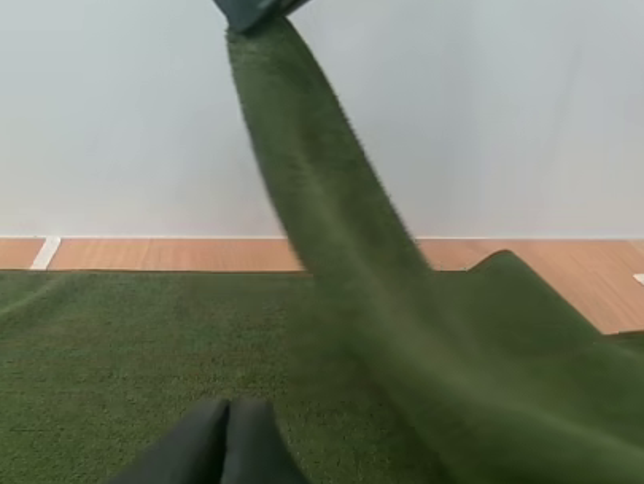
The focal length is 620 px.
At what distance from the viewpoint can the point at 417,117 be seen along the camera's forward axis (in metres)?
0.46

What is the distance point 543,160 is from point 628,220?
100 millimetres

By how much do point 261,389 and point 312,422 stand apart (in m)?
0.04

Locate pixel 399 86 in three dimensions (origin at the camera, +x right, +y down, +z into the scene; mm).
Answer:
(55, -111, 450)

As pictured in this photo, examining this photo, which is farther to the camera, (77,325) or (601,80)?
(601,80)

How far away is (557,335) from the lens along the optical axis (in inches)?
15.35

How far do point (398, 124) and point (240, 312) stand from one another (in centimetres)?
18.3

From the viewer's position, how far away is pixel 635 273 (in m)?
0.48

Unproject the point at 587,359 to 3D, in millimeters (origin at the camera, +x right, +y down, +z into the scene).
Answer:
(158, 70, 370)

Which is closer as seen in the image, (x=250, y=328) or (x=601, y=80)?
(x=250, y=328)

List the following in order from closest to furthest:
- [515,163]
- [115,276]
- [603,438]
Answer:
[603,438] → [115,276] → [515,163]

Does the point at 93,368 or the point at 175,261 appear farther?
the point at 175,261

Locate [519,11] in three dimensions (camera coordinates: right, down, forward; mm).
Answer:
(134, -157, 433)

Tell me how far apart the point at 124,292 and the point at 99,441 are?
13.5cm

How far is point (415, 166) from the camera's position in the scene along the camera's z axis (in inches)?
18.89

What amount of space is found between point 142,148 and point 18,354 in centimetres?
17.6

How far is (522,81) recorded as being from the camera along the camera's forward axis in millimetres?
456

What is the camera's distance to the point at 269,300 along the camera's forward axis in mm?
411

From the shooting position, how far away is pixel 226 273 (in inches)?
17.34

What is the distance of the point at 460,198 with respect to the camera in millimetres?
496

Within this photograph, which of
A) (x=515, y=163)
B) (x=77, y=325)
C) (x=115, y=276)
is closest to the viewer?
(x=77, y=325)

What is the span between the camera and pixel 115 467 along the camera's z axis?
0.913 ft

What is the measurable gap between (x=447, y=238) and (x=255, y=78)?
0.30m
